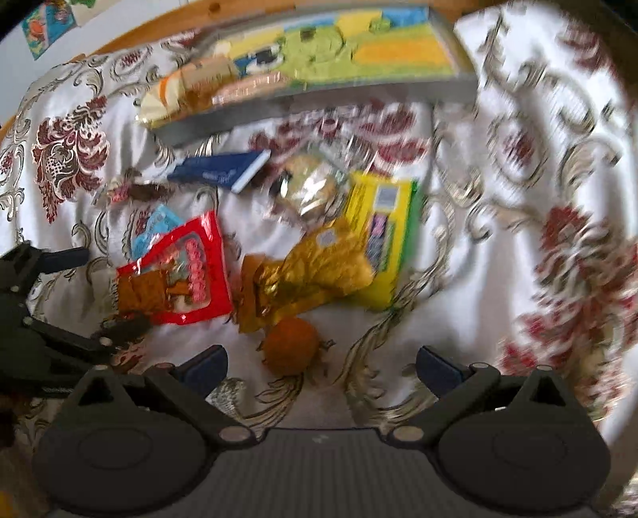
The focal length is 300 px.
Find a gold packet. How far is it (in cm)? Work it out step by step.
Position in the image: (326, 267)
Opposite edges: (241, 298), (363, 248)
Size in the image = sqrt((363 - 241)^2 + (298 - 248)^2) = 132 px
Actual size: about 9.8 cm
Depth = focal length * actual size / size in the image = 300 * 9.8 / 132 = 22.3 cm
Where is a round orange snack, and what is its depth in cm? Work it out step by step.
Position in the image: (291, 344)
Opposite edges: (274, 373), (305, 320)
Size in the image = sqrt((305 - 274)^2 + (373 - 320)^2) = 61 px
Actual size: about 4.0 cm
Depth = focal length * actual size / size in the image = 300 * 4.0 / 61 = 19.7 cm
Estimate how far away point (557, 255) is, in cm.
15.5
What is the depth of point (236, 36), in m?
0.351
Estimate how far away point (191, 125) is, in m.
0.267
